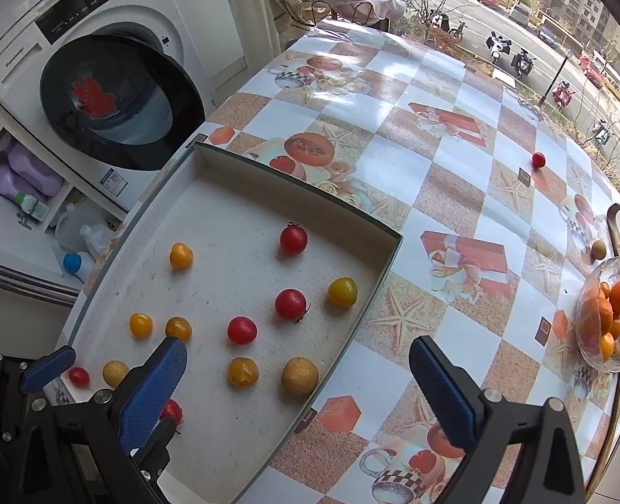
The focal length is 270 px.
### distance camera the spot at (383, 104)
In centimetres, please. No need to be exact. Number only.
28

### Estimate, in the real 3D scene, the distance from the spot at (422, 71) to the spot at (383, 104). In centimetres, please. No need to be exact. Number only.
12

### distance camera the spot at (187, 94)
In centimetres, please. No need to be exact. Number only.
43

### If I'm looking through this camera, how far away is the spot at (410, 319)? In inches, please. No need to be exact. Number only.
8

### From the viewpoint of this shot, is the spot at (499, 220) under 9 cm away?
No.

